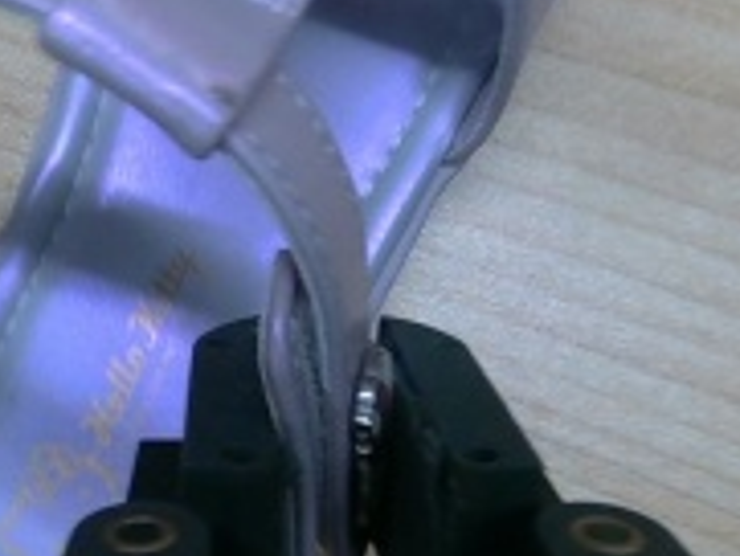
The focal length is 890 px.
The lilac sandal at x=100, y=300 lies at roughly 12.8 cm from the camera.
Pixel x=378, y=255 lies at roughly 13.2 cm from the camera.
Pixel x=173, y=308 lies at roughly 12.2 cm from the camera.
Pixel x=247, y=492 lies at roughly 7.2 cm from the camera.
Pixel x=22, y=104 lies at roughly 13.3 cm from the camera.
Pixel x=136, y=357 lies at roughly 12.1 cm from the camera.
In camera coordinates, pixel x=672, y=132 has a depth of 14.4 cm.
